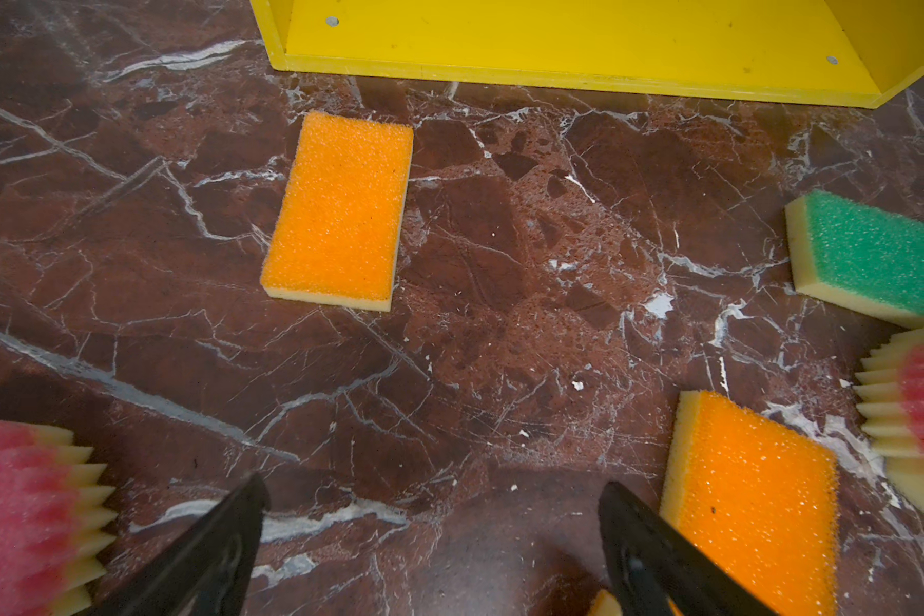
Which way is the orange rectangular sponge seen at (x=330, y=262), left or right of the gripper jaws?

left

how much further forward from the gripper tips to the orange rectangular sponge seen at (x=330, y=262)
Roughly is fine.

5 in

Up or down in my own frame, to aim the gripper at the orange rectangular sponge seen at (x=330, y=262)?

up

